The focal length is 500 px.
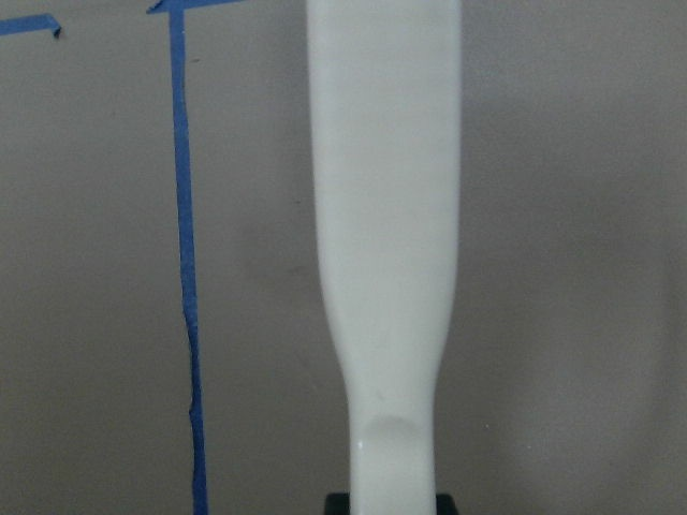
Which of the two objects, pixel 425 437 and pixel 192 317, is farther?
pixel 192 317

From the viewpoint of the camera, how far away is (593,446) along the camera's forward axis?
28.0 centimetres

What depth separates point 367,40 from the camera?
0.119 m

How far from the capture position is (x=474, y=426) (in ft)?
0.951

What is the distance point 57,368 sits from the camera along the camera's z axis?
1.083 feet

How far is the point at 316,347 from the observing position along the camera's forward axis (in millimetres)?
303

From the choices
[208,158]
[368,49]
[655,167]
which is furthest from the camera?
[208,158]

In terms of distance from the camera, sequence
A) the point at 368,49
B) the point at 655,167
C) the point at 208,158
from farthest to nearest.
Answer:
the point at 208,158 → the point at 655,167 → the point at 368,49

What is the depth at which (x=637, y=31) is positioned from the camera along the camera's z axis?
271mm

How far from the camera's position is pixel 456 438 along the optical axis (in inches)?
11.48

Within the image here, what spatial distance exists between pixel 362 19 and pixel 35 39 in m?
0.307

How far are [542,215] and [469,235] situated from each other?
4.2 cm

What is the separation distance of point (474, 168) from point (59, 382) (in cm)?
30.0

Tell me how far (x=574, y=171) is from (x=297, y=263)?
0.168 metres

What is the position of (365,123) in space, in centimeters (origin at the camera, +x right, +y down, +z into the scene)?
(0.5, -3.2, 12.1)

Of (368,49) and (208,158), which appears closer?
(368,49)

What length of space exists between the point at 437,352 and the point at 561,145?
19.8cm

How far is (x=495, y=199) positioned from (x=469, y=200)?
1.4 centimetres

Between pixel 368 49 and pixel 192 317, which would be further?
pixel 192 317

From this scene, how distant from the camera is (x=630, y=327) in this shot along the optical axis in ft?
0.904

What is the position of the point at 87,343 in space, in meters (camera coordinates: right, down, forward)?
(-0.169, 0.058, 0.326)

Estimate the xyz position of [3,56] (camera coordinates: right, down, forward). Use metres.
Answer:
(-0.229, -0.134, 0.331)

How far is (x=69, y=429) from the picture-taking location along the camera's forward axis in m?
0.330
